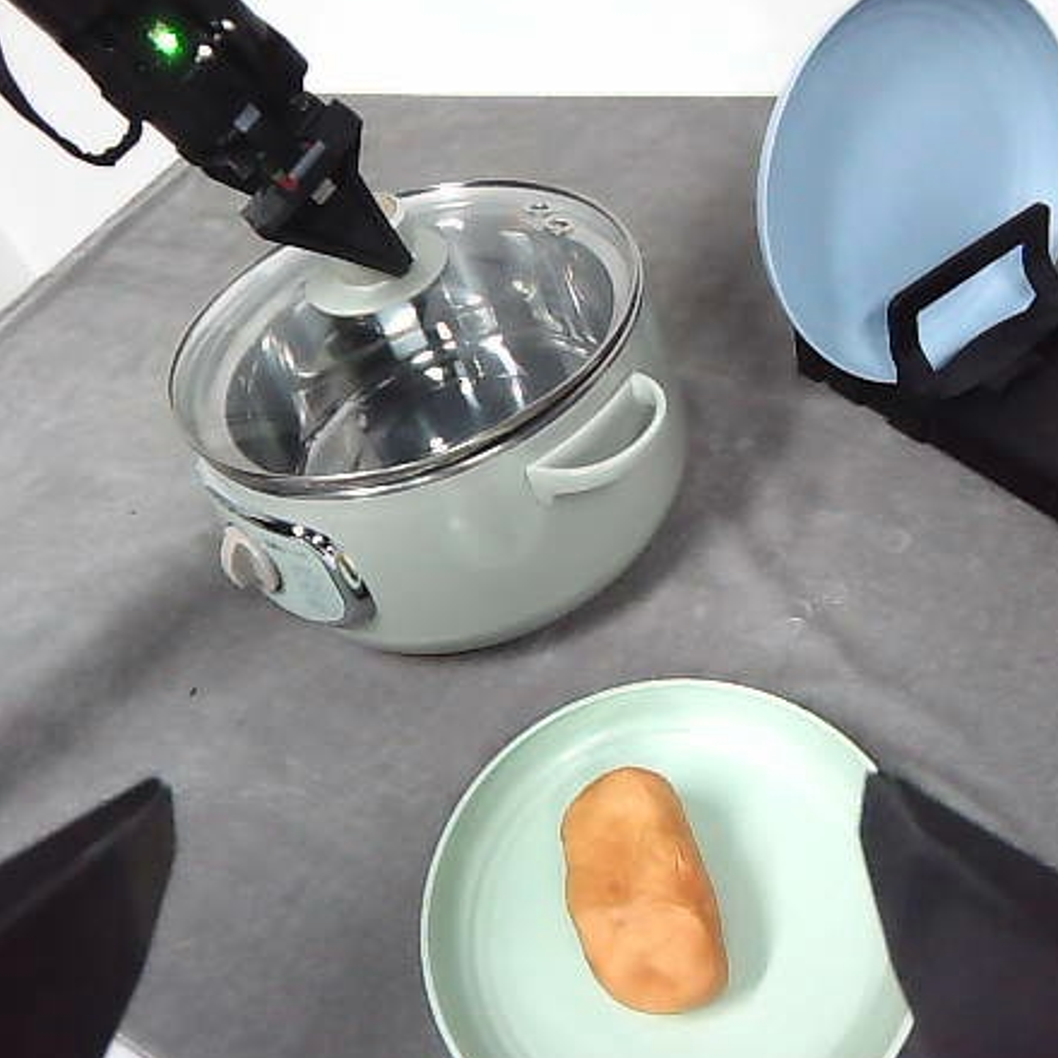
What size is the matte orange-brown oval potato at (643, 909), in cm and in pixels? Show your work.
Real span ≈ 9.0 cm
Opposite edges: (596, 779), (682, 1012)
Span in pixels = sqrt((682 - 596)^2 + (1012 - 779)^2) = 248 px
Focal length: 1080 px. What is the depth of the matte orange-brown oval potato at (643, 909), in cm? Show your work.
Depth = focal length * real span / span in pixels = 1080 * 9.0 / 248 = 39.2 cm
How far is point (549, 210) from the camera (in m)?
0.559
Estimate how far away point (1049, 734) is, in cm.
45.6
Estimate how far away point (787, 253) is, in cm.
54.3
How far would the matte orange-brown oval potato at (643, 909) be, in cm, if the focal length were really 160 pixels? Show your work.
Depth = focal length * real span / span in pixels = 160 * 9.0 / 248 = 5.8 cm
